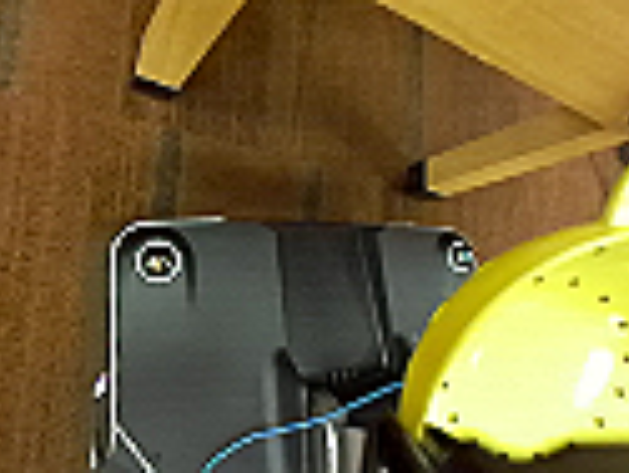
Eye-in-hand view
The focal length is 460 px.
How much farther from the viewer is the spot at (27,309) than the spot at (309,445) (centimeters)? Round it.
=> It's 17cm deeper.
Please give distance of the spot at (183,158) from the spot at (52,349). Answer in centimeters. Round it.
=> Around 41cm.
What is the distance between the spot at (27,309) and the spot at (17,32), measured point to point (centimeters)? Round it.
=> They're about 47cm apart.
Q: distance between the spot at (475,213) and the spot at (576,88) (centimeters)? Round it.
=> Roughly 95cm.
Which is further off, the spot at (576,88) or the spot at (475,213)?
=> The spot at (475,213) is farther.
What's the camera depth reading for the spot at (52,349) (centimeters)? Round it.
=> Somewhere near 75cm.
